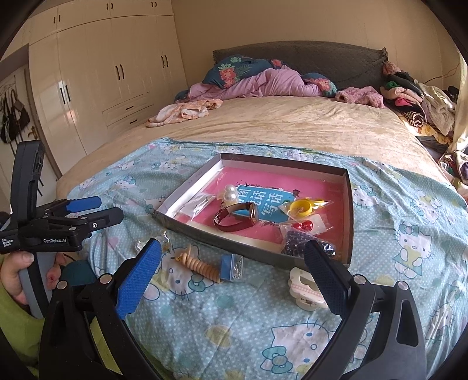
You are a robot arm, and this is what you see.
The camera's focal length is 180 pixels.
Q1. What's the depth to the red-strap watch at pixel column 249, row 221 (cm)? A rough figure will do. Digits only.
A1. 26

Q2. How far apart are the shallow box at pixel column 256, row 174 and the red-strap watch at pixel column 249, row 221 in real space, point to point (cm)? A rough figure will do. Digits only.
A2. 16

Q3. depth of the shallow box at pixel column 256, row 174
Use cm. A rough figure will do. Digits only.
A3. 40

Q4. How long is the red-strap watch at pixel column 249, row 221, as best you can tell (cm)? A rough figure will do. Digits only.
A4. 7

